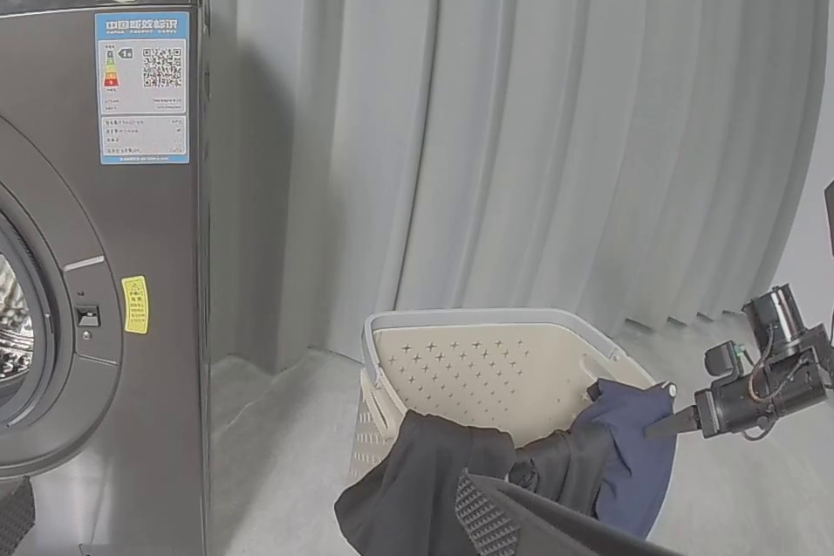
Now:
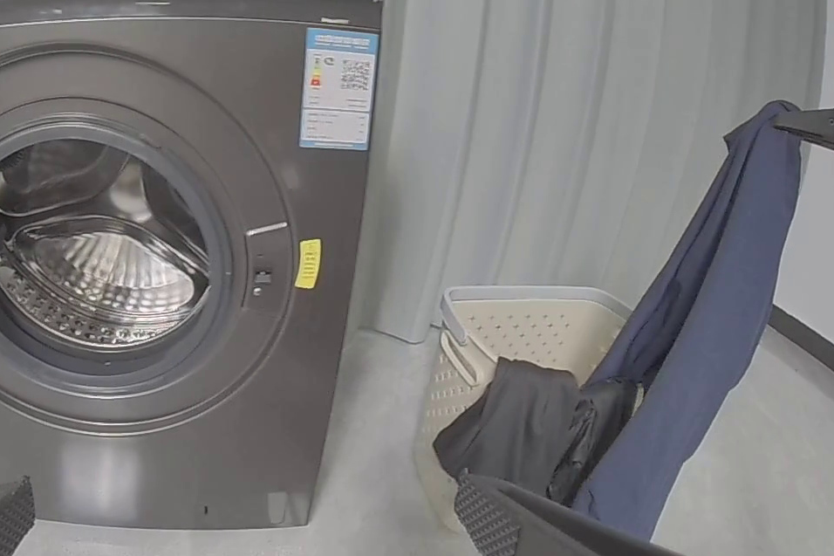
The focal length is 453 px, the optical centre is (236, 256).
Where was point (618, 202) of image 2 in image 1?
[598, 205]
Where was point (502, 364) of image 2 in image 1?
[409, 418]
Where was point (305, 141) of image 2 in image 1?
[108, 157]
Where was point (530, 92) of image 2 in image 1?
[490, 82]
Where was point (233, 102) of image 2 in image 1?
[19, 116]
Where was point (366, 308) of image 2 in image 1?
[314, 326]
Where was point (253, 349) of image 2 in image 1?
[95, 398]
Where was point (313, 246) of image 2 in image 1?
[137, 284]
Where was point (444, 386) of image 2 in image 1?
[365, 429]
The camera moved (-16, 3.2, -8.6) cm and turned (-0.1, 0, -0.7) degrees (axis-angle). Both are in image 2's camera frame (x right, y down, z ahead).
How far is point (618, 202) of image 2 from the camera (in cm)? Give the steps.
In image 1: (598, 205)
Lens distortion: too large to triangulate
Estimated depth: about 103.5 cm
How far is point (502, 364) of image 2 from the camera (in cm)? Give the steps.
In image 1: (409, 418)
Lens distortion: too large to triangulate
Estimated depth: about 50.5 cm
